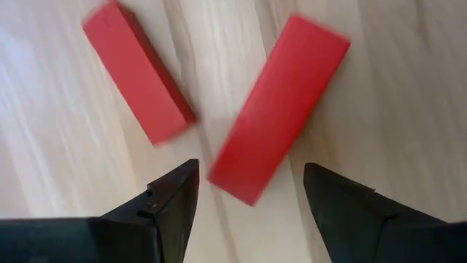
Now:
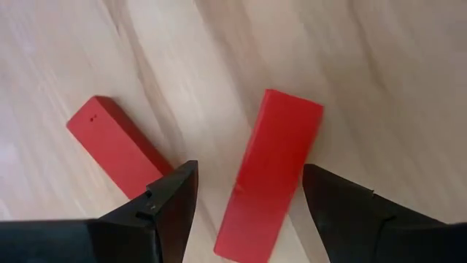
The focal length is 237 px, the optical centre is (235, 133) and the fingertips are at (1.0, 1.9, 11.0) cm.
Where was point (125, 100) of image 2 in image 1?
[144, 13]
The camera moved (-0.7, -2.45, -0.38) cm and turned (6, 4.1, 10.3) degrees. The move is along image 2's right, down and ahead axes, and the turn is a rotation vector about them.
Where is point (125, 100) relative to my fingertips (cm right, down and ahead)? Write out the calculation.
Match in image 1: (144, 13)
Lens distortion: small
With the camera's turn undone = (144, 13) rotated by (-6, -4.1, -10.3) degrees = (111, 58)
Shift in y = 58 - 100 = -42 px
Pixels from centre = 58 - 133 = -75 px
Depth = (focal length * move down - pixels from centre * move ahead) / shift = (237 * (-2.45) - (-75) * (-0.38)) / (-42) = (-580.65 - 28.5) / (-42) = -609.15 / (-42) = 14.5 cm
Right of the camera = (x - centre x) * depth / focal length = (125 - 235) * 14.5 / 237 = -6.7 cm
Down from the camera = (y - centre y) * depth / focal length = (100 - 133) * 14.5 / 237 = -2.0 cm
From the fingertips = (right, down, depth) - fingertips = (-6.7, -2.0, 14.5) - (1.0, 1.9, 11.0) = (-7.7, -3.9, 3.5) cm
Between the fingers? no
